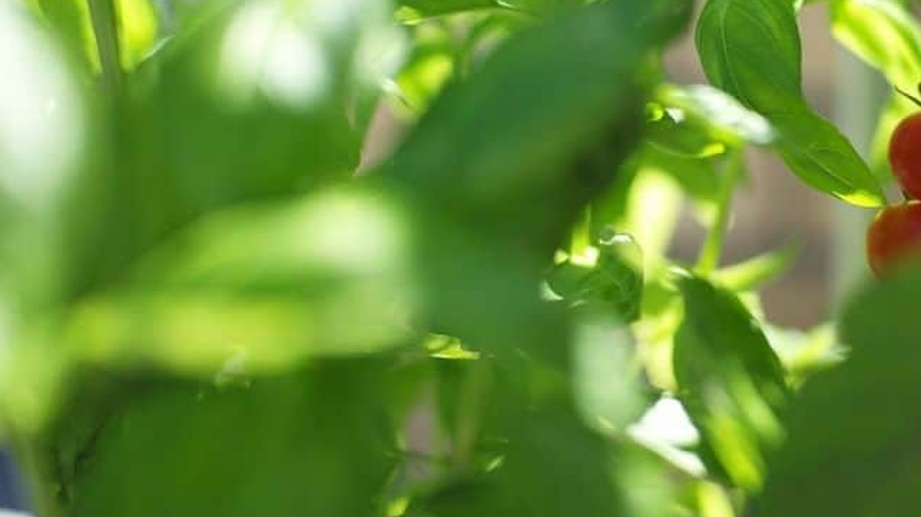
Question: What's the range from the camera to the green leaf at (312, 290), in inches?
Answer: About 13.1 inches

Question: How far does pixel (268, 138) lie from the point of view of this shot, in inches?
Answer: About 14.3 inches

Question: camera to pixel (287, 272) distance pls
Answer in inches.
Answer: About 13.2 inches

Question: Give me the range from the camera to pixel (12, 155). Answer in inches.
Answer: About 13.4 inches

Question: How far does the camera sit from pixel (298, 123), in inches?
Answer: About 14.3 inches

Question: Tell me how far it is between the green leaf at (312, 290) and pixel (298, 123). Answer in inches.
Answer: About 1.6 inches

